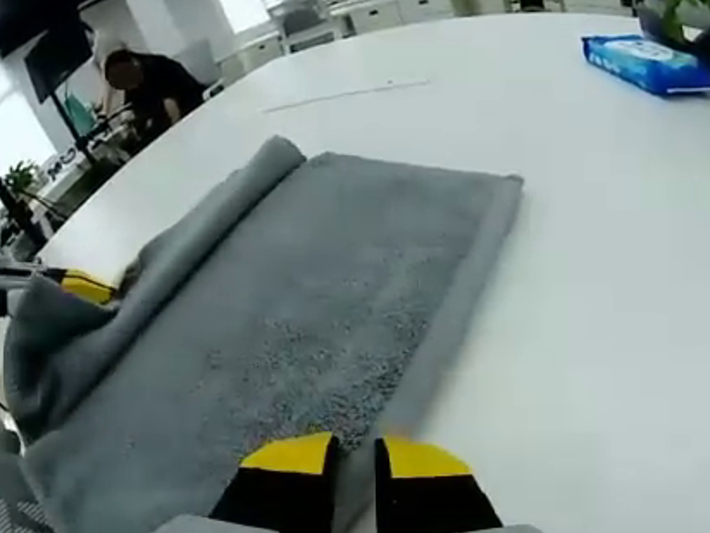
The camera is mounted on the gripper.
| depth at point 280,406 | 0.145m |
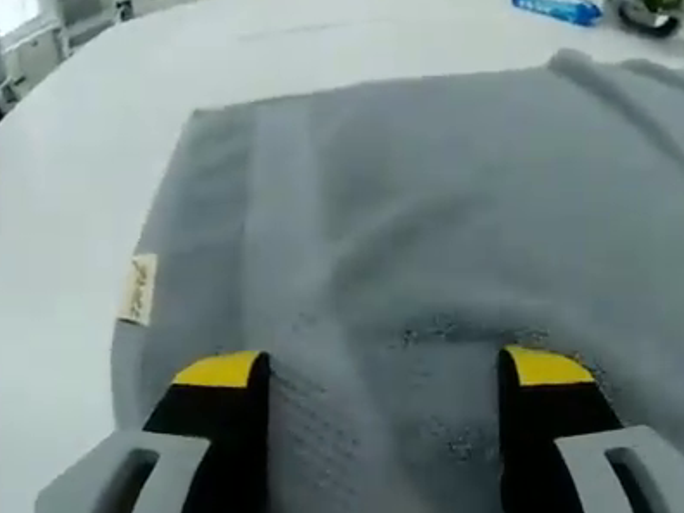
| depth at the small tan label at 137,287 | 0.162m |
